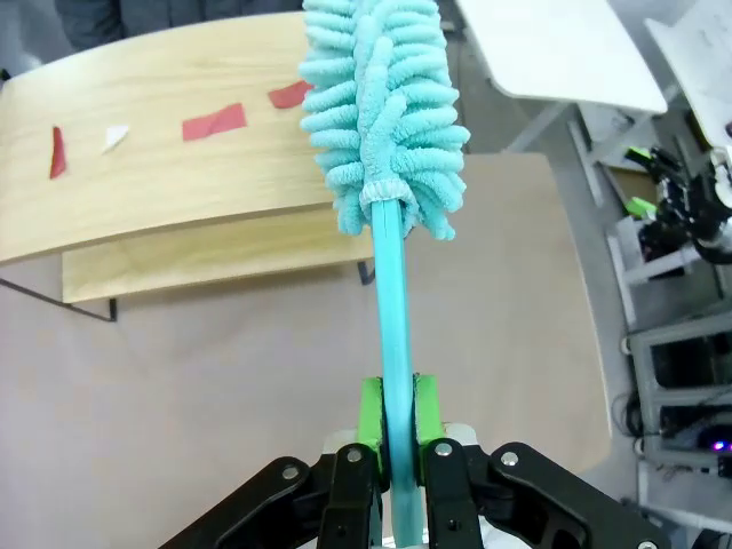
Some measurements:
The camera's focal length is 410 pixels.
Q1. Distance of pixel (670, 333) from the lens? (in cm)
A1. 144.6 cm.

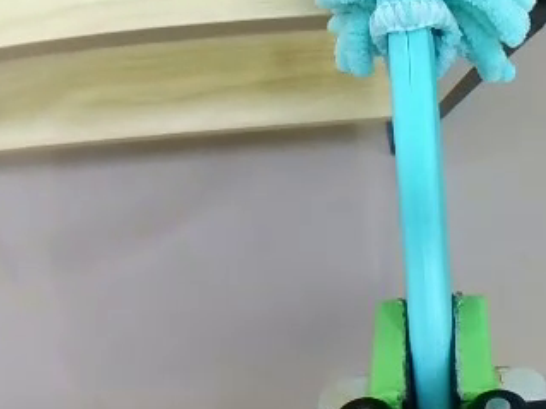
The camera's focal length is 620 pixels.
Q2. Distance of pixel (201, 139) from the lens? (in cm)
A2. 53.9 cm.

